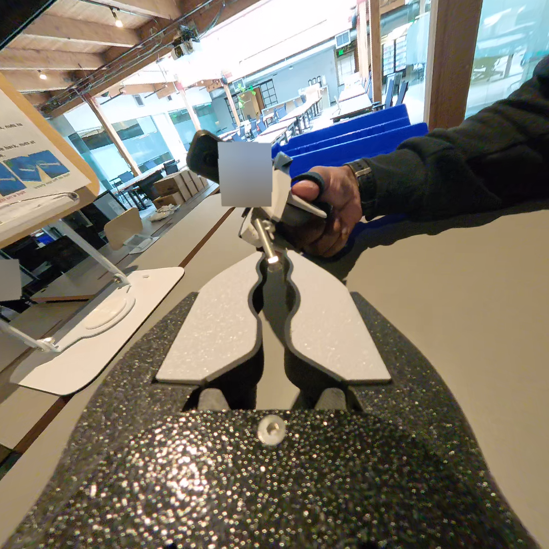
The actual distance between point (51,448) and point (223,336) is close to twenty-seven centimetres.
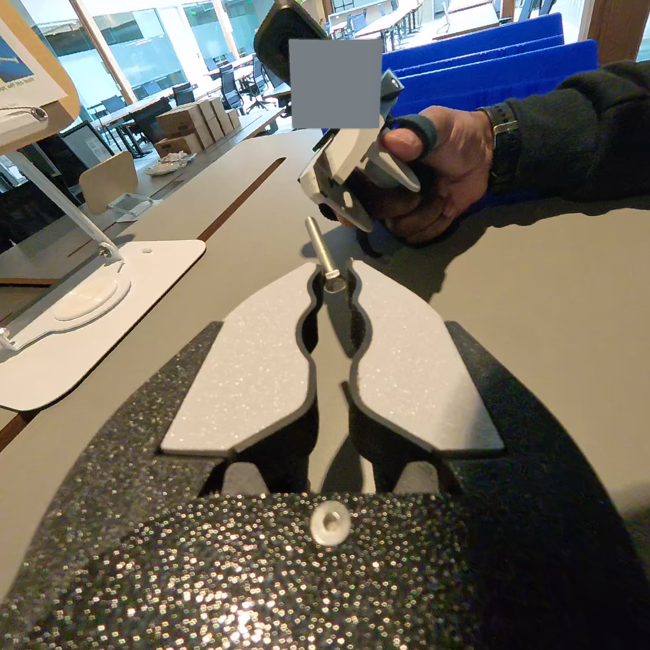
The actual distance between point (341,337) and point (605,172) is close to twenty-five centimetres.
